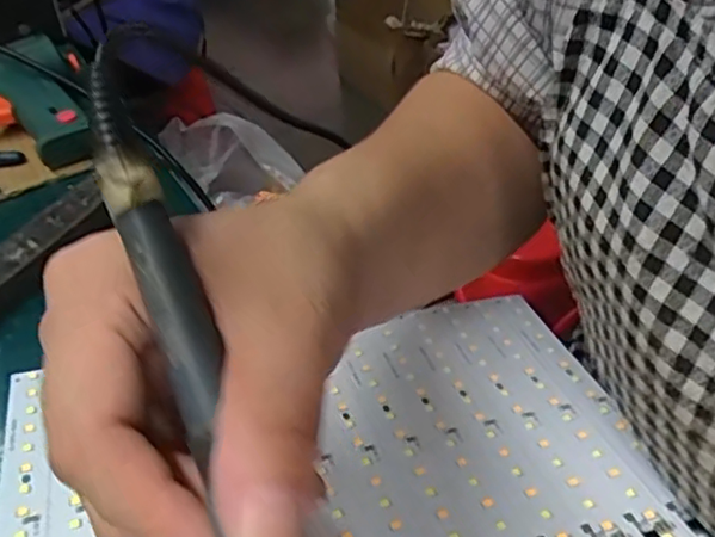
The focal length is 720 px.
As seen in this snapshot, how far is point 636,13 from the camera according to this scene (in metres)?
0.208

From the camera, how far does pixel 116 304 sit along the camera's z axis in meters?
0.164

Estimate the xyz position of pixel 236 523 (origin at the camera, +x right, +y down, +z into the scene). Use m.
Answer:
(-0.023, 0.048, 0.137)

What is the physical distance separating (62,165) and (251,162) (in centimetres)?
33.5

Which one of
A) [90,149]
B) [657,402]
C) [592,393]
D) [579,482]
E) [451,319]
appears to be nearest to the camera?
[657,402]

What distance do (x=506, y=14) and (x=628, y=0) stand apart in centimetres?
9.9

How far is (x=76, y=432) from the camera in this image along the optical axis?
0.150 metres

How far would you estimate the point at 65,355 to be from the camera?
160mm

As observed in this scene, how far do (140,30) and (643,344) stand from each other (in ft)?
3.498

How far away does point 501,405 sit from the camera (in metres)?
0.301

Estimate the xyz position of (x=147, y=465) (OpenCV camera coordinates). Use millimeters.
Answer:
(-44, 41, 150)

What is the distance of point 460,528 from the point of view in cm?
24.7

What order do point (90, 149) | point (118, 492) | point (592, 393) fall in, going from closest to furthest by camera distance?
1. point (118, 492)
2. point (592, 393)
3. point (90, 149)

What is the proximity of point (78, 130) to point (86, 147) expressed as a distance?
0.038 feet

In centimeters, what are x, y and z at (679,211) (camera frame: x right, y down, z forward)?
(8.7, -1.5, 19.6)

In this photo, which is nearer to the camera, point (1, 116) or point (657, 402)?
point (657, 402)

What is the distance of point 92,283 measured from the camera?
0.169 meters

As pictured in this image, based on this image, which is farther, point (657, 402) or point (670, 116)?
point (657, 402)

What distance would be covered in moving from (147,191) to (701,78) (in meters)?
0.142

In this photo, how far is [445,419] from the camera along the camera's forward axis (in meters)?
0.292

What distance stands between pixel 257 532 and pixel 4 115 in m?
0.429

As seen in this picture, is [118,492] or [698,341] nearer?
[118,492]

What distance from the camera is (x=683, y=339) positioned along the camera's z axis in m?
0.203
